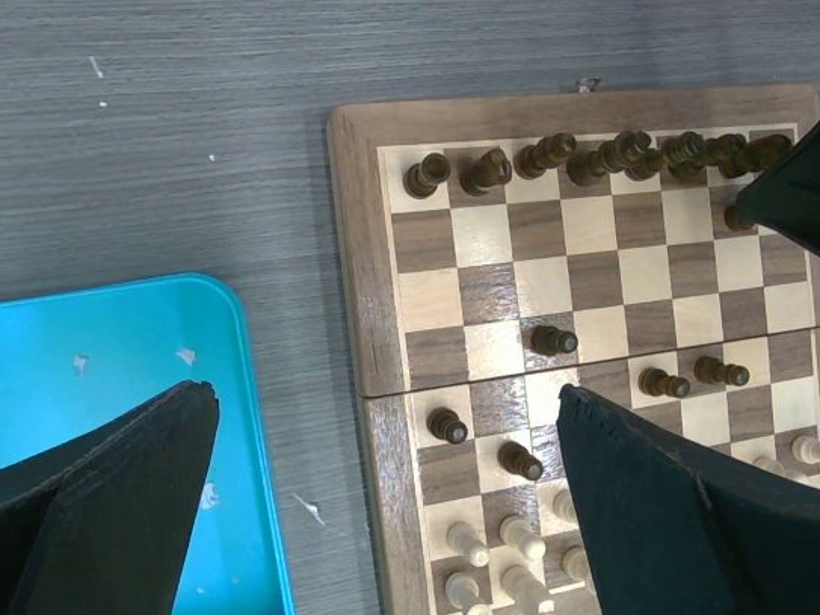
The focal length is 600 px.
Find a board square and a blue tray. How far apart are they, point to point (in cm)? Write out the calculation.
Board square: at (490, 293), depth ≈ 30.3 cm
Blue tray: at (56, 364), depth ≈ 28.0 cm
Difference across the image ≈ 21.2 cm
Depth difference = 30.3 − 28.0 = 2.3 cm
Distance = √(difference across the image² + depth difference²) = √(21.2² + 2.3²) = 21.3 cm
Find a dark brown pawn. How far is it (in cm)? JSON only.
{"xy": [422, 180], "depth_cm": 27.2}
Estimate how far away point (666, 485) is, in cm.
9.2
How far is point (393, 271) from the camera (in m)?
0.292
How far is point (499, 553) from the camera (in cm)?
30.8
